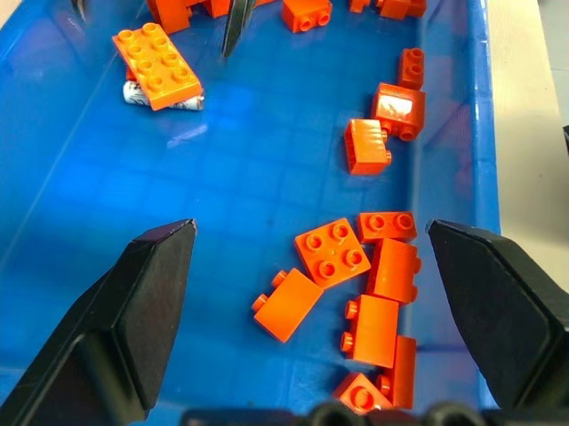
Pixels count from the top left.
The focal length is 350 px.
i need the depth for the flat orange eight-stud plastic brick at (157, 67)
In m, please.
0.196
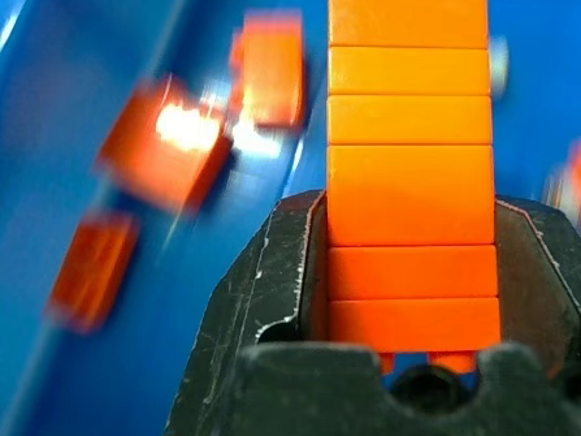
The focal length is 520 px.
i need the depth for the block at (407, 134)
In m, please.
0.097
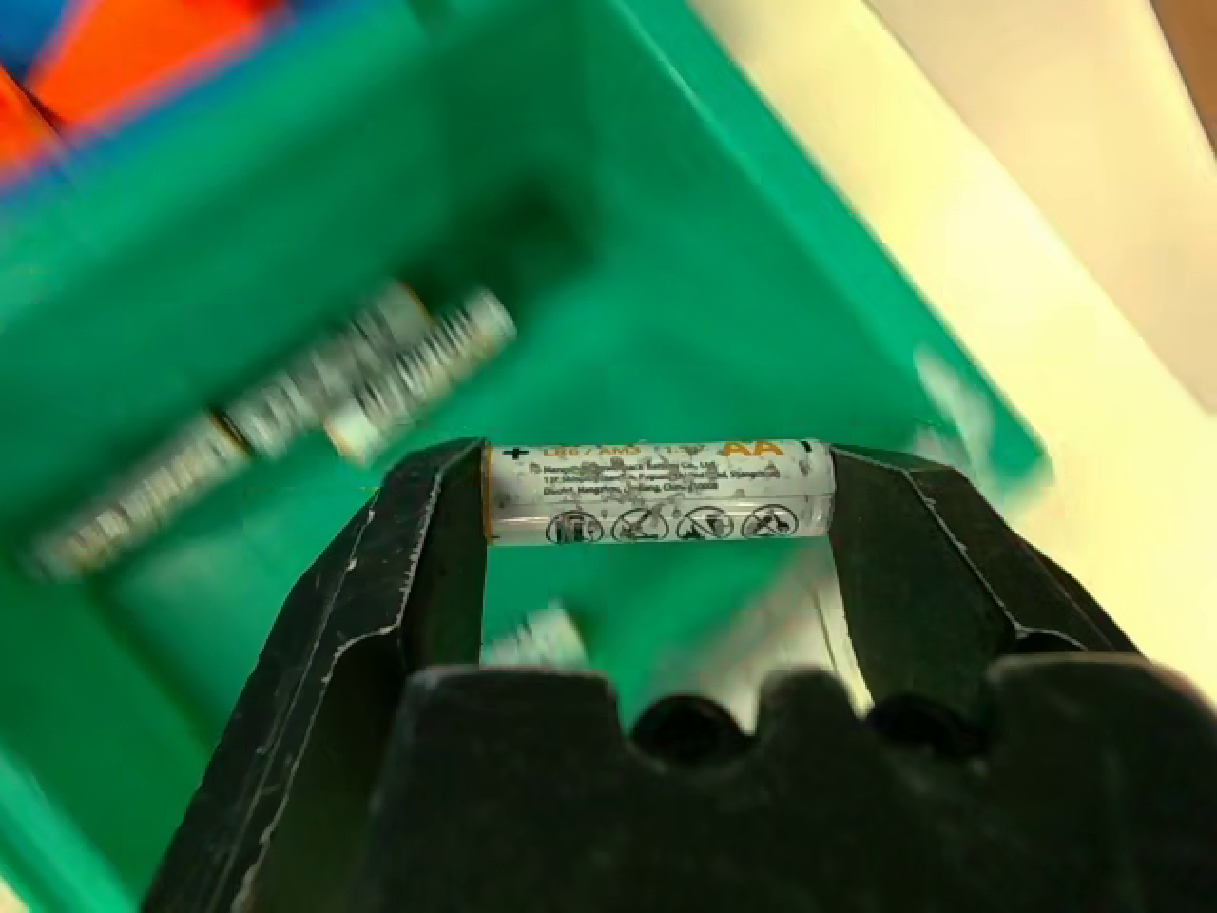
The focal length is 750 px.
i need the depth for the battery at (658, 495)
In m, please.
0.101
